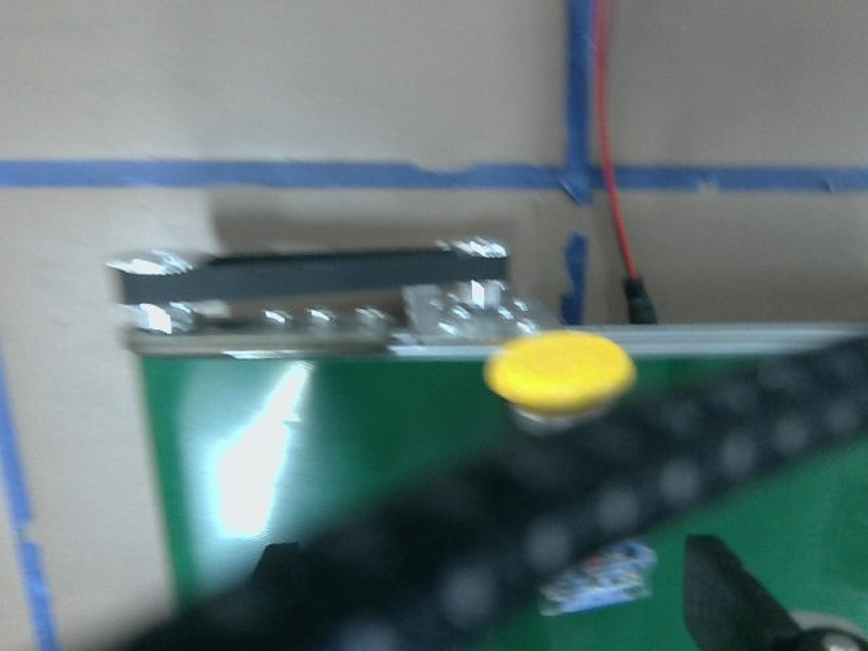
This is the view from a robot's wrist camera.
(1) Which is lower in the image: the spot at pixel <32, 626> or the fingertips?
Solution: the spot at pixel <32, 626>
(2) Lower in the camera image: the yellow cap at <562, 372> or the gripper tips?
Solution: the gripper tips
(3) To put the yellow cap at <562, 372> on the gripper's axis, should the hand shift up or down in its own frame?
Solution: up
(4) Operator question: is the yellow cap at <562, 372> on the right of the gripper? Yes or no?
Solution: yes
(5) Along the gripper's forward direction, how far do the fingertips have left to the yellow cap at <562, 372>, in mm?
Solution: 32 mm
